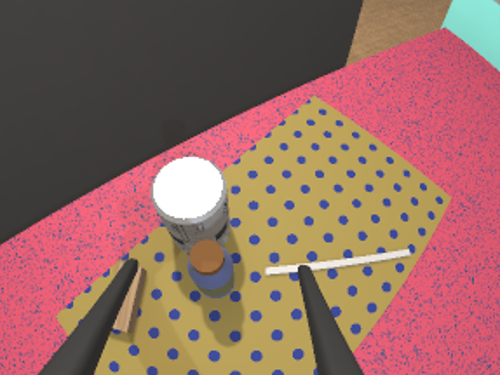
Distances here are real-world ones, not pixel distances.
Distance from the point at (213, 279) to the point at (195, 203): 7cm
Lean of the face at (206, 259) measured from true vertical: 90 deg
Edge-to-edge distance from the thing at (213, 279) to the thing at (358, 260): 4cm
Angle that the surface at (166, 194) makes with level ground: 0 deg
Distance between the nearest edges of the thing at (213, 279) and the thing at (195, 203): 1cm
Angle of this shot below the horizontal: 61 deg
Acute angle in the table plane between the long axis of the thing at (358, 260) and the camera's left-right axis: 5 deg
